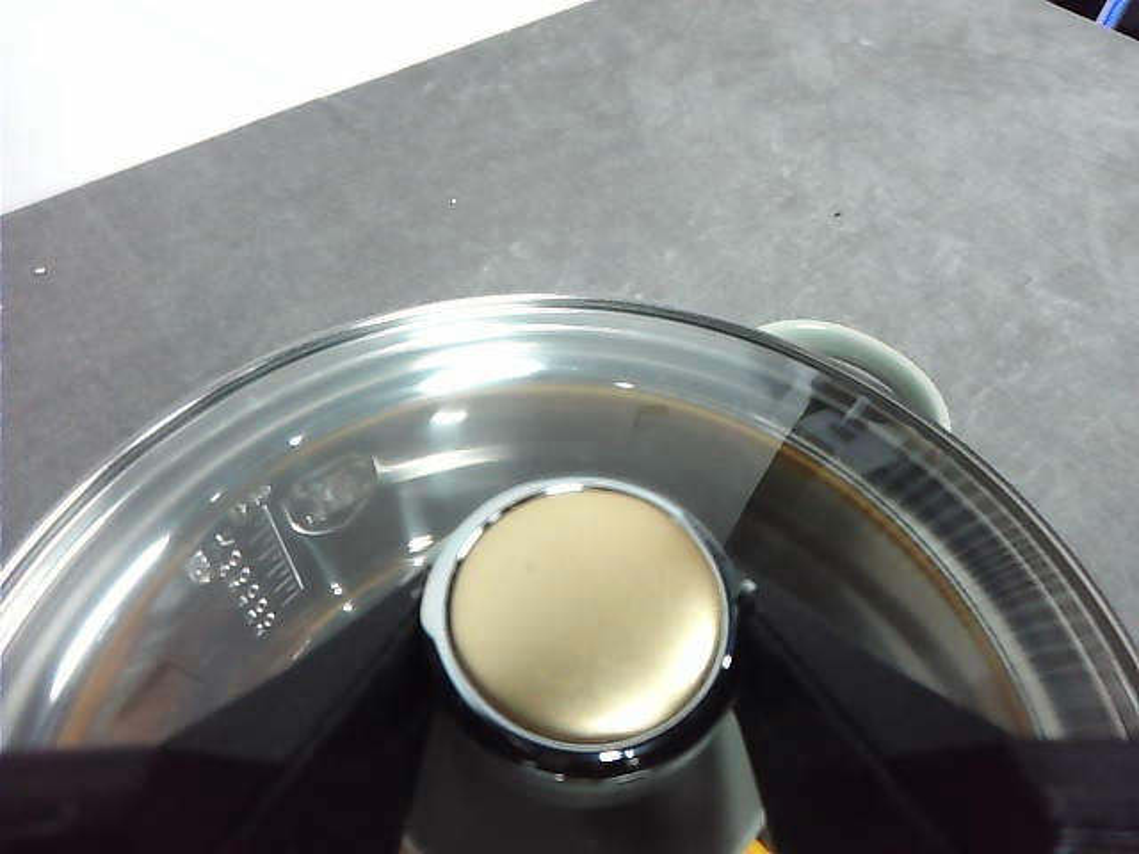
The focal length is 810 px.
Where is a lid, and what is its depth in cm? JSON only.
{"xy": [303, 493], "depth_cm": 20.8}
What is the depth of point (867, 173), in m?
0.52
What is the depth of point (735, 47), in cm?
60.6
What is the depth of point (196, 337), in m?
0.40
